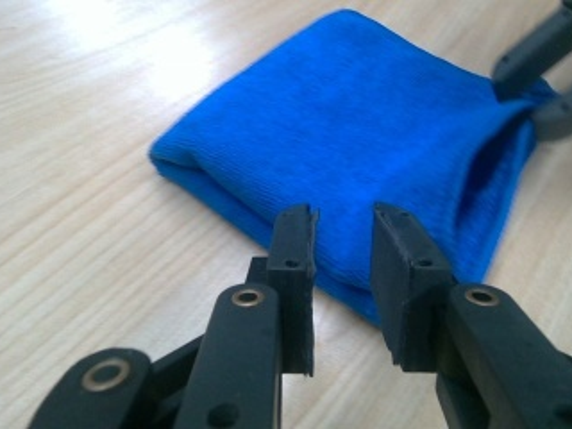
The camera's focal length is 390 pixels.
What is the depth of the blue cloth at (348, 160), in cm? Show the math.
Physical size ~ 14.0 cm
Edge pixels: (200, 103), (503, 220)
Apparent size = sqrt((503 - 200)**2 + (220 - 103)**2) = 325 px
Depth = focal length * physical size / apparent size = 390 * 14.0 / 325 = 16.8 cm
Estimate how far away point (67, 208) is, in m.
0.176
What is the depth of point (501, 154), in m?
0.167
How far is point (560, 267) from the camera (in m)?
0.164
